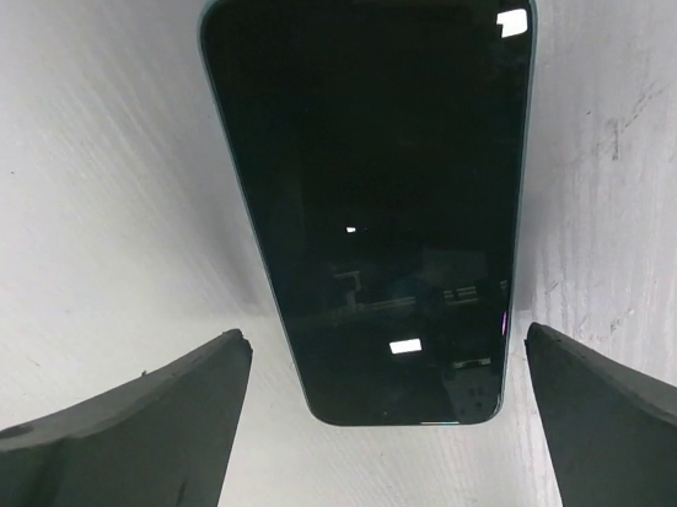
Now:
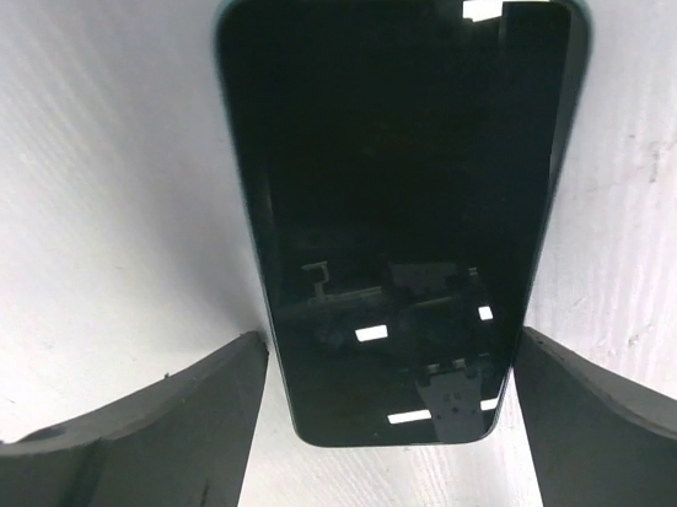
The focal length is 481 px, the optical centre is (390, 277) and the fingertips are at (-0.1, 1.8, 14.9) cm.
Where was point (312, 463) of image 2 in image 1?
[311, 444]
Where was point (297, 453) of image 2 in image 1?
[296, 432]
